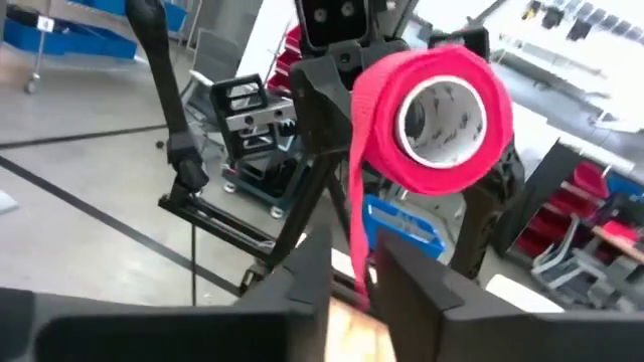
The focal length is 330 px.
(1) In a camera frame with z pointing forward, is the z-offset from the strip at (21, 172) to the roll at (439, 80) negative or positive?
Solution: Negative.
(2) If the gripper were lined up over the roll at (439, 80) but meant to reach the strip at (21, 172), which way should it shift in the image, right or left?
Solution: Left.
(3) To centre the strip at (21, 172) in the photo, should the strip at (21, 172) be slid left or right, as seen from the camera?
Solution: Right.
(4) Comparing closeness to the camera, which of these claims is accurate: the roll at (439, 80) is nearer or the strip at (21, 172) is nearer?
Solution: The roll is nearer.
